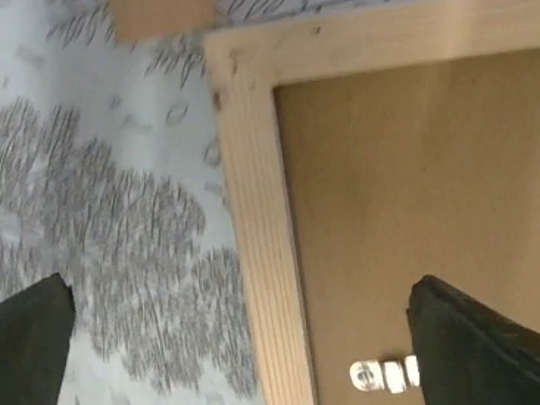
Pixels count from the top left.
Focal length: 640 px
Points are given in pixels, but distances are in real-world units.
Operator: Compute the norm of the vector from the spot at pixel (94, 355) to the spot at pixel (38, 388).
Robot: Estimated: 9.0 centimetres.
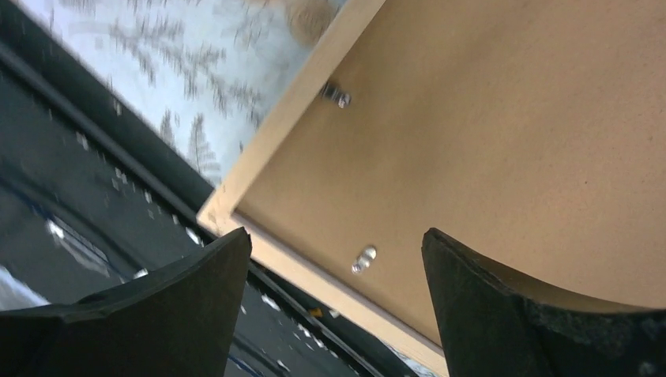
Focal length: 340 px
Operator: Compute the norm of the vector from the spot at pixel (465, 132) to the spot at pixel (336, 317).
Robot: Estimated: 16.0 centimetres.
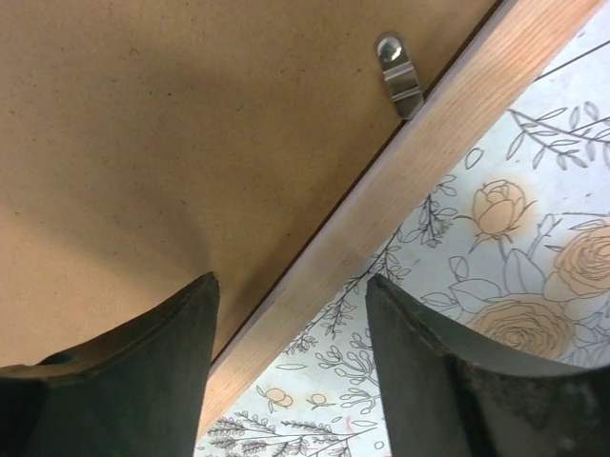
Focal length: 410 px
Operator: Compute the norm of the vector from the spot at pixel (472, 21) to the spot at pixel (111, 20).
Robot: Estimated: 9.9 centimetres.
